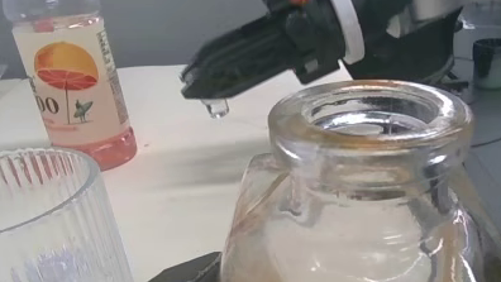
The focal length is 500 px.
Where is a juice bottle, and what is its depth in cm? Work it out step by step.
Location: (51, 4)
Edge pixels: (20, 52), (102, 24)
Apparent size = √((102 − 20)² + (52 − 24)²) = 87 px
Actual size ≈ 5.9 cm
Distance = focal length × actual size ÷ apparent size = 500 × 5.9 ÷ 87 = 33.9 cm
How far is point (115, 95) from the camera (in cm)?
37.4
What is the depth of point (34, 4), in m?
0.328
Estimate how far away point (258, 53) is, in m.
0.310
